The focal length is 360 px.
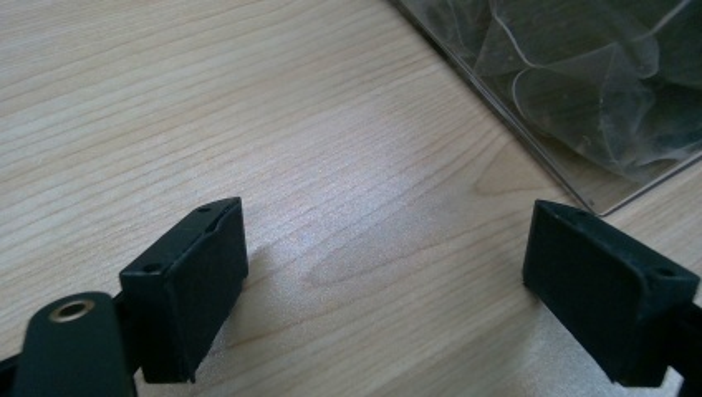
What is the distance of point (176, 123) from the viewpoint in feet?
0.50

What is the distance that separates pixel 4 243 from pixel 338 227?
4.77 inches

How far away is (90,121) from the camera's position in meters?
0.15

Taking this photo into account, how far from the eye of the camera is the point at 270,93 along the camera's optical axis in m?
0.16

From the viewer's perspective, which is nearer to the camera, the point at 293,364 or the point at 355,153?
the point at 293,364

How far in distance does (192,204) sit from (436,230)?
9.6 cm

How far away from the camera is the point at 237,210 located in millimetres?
94

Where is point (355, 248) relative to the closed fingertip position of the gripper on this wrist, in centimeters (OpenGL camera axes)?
(-0.8, -1.2, -2.3)

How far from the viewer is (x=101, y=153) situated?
14.5 cm

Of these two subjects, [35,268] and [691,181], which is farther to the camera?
[691,181]

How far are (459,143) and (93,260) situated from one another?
151 millimetres

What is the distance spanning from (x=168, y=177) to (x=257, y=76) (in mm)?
61

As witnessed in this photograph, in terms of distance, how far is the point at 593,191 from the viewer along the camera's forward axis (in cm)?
15.0

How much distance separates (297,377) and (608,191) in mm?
144

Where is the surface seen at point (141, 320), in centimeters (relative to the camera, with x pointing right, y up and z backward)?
(-3.8, -2.2, -6.5)

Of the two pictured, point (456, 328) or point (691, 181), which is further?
point (691, 181)

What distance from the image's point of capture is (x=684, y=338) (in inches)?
2.60

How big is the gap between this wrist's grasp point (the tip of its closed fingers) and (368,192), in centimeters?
3.4

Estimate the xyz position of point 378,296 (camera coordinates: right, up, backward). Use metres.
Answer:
(0.010, -0.036, -0.130)

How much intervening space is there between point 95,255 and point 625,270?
0.521 ft

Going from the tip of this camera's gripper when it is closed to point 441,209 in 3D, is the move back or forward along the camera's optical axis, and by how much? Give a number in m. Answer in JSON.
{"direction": "forward", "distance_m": 0.031}

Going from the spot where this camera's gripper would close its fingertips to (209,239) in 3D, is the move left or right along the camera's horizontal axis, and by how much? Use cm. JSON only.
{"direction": "left", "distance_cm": 4.1}

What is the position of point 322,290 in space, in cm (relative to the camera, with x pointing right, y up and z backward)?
(-1.1, -3.3, -13.0)

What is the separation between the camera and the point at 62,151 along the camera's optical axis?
145 millimetres

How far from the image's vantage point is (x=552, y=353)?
125 mm
